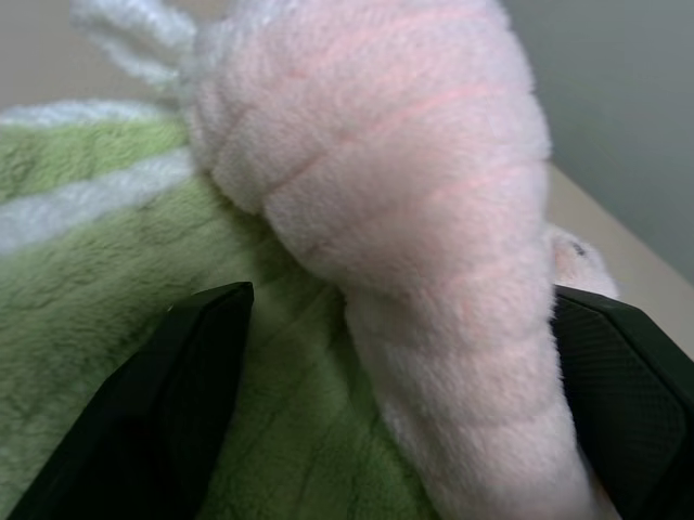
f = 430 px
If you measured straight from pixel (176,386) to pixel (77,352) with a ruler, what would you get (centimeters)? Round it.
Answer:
Around 2 centimeters.
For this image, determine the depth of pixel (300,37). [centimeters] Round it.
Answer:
6 centimeters.
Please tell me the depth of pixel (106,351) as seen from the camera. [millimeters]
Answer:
It's 75 millimeters away.
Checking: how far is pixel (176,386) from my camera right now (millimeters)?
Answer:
Maybe 62 millimeters.
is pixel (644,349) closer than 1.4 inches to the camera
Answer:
No.
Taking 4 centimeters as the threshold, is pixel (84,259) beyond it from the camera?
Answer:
Yes.
